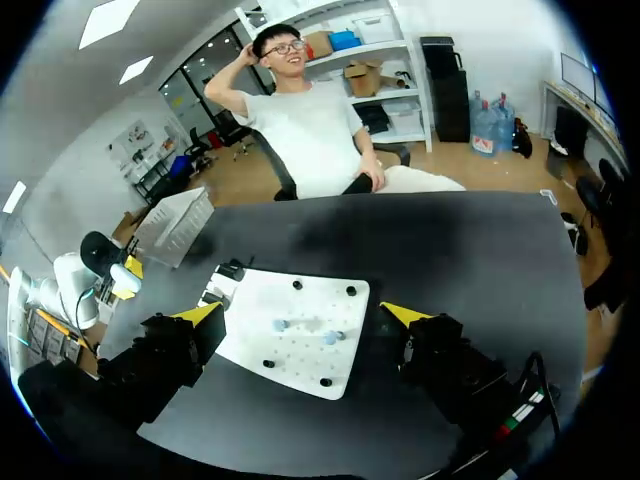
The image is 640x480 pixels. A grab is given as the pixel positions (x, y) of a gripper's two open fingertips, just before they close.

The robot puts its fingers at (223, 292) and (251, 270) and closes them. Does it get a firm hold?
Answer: No

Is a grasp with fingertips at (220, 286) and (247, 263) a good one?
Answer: Yes

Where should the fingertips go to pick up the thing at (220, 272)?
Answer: [[227, 284], [238, 264]]

